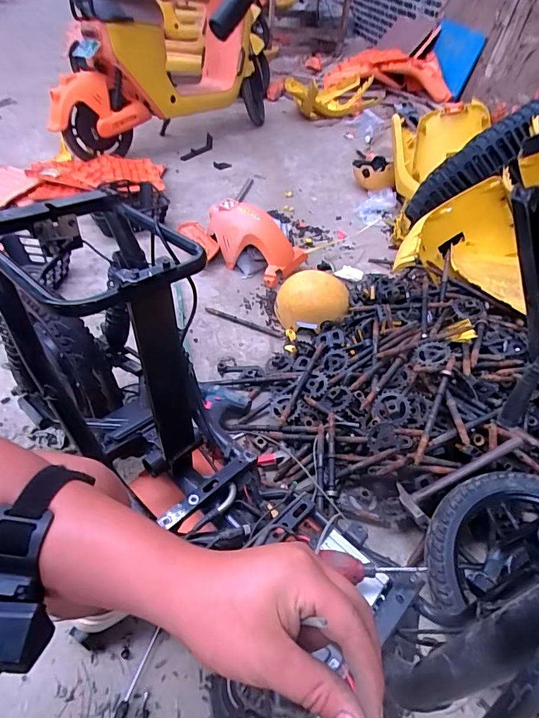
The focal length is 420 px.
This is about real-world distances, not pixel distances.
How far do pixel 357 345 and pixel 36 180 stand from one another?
157.5 cm

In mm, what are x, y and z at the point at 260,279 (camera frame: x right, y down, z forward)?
(-34, -294, 1546)

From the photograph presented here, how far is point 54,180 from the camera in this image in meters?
1.837

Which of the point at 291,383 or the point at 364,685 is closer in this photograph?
the point at 364,685

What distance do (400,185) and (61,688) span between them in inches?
85.37

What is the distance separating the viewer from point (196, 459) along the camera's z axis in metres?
0.793

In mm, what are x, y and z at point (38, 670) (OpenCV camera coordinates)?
(-387, 522, 705)

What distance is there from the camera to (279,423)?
3.388 ft

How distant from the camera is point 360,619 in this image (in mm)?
234

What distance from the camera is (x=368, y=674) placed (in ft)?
0.728

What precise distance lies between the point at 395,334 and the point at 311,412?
1.019ft

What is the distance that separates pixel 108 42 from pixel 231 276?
3.346 ft

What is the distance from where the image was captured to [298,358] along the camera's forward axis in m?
1.186

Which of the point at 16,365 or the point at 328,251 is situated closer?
the point at 16,365

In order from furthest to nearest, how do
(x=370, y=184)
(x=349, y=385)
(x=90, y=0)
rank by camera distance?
(x=370, y=184) > (x=90, y=0) > (x=349, y=385)

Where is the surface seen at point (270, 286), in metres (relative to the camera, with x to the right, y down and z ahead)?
(0.005, -0.261, 1.505)

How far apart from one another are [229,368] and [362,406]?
0.401m

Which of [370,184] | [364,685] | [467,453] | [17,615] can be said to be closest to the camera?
[364,685]

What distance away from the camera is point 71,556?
25.9cm

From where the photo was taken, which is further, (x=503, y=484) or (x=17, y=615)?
(x=503, y=484)

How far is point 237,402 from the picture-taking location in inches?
42.01

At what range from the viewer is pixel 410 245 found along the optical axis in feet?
3.701

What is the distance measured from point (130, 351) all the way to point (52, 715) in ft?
2.121
